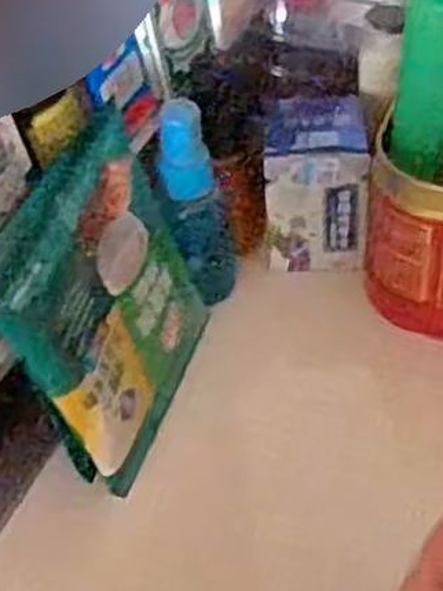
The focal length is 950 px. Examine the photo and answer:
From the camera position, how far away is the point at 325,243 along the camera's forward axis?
521mm

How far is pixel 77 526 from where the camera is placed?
566 mm

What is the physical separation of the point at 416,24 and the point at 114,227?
0.163 meters

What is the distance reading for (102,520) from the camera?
0.573m

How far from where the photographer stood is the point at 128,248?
0.443 metres

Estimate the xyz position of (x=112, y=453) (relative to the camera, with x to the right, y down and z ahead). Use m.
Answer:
(-0.049, 0.071, 0.435)

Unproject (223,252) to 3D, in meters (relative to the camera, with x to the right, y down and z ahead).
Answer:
(0.001, -0.023, 0.520)

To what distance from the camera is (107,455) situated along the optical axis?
43.4 cm

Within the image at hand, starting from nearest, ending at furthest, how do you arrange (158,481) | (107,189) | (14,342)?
(14,342) < (107,189) < (158,481)

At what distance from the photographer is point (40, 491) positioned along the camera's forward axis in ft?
1.828

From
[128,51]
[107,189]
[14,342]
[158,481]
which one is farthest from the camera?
[158,481]

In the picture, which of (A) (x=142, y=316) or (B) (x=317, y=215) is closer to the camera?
(A) (x=142, y=316)

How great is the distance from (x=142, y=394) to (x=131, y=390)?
0.035 ft

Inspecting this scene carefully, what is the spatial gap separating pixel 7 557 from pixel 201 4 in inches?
12.57

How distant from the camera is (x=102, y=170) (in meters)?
0.424

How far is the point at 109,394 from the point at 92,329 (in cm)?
3.0

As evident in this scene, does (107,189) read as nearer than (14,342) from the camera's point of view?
No

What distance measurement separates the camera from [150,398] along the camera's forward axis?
1.511 feet

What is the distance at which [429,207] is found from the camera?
1.456 feet

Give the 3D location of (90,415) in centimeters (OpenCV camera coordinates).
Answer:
(-5.6, 5.2, 41.9)

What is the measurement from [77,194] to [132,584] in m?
0.268

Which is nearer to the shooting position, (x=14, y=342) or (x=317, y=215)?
(x=14, y=342)

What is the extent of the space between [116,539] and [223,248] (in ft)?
0.624
